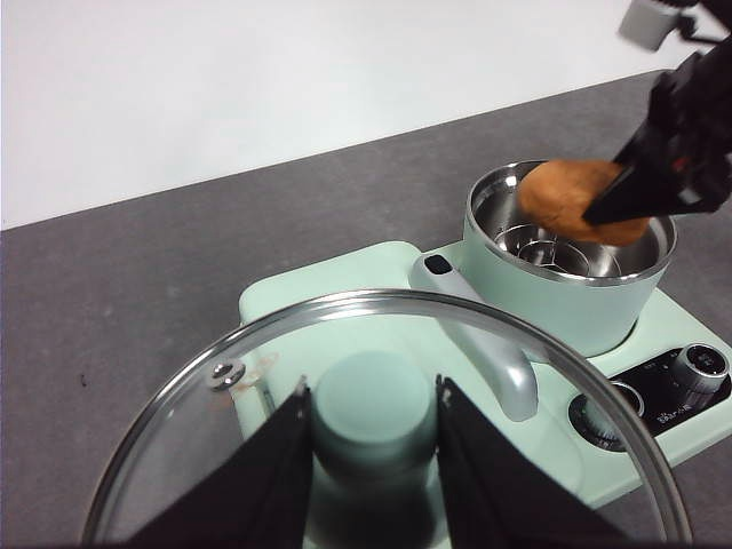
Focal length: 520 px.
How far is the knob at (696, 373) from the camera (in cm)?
40.9
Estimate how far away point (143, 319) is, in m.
0.520
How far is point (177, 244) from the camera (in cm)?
60.7
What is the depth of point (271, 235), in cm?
61.8
